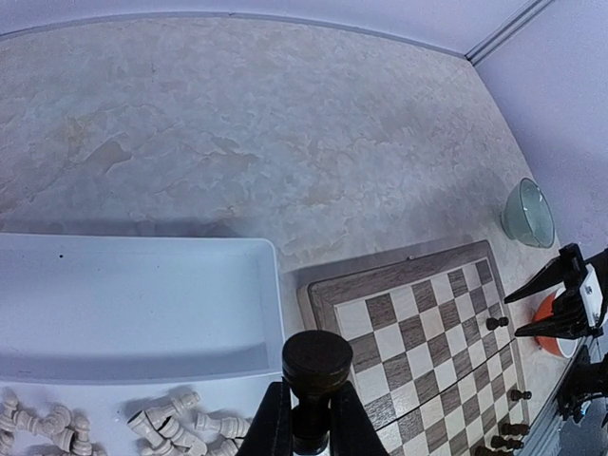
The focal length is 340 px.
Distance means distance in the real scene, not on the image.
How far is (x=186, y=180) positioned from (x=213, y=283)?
0.10 metres

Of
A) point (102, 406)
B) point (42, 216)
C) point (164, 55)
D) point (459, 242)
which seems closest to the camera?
point (102, 406)

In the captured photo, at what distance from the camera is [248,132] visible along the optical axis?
12.94 inches

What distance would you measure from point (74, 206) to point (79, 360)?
0.12 meters

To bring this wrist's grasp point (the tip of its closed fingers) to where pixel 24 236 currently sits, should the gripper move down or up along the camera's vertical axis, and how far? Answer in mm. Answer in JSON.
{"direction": "up", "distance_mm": 45}

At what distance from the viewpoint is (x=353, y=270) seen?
0.33 m

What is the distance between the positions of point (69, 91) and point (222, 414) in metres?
0.33

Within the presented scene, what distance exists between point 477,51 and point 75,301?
0.94 m

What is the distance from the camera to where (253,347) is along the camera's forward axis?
0.26m

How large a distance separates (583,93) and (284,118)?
694 mm

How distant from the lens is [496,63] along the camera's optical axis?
0.69 meters

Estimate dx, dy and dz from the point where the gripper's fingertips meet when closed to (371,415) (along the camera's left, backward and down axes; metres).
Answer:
(-0.057, -0.163, 0.112)

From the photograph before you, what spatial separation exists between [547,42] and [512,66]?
0.12 metres

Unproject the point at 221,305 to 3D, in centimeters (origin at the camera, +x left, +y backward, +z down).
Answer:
(6.7, -26.1, 6.2)

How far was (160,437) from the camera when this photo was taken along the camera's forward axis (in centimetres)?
19.4

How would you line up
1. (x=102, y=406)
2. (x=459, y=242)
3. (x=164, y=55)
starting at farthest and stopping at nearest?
1. (x=459, y=242)
2. (x=164, y=55)
3. (x=102, y=406)

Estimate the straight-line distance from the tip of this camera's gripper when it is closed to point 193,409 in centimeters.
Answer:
17.6

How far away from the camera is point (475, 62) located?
729 millimetres

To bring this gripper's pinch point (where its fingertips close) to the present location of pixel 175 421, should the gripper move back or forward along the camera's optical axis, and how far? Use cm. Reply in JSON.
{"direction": "forward", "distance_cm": 11.0}

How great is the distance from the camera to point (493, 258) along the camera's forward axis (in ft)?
1.34

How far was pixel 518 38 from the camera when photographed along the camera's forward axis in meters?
0.62

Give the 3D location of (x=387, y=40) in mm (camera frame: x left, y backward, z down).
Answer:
(-146, -524, -337)

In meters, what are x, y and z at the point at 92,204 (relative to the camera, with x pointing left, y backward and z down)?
(0.176, -0.239, -0.020)

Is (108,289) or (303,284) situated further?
(303,284)

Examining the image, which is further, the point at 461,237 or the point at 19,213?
the point at 461,237

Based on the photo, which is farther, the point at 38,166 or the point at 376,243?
the point at 376,243

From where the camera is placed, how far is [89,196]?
0.787 ft
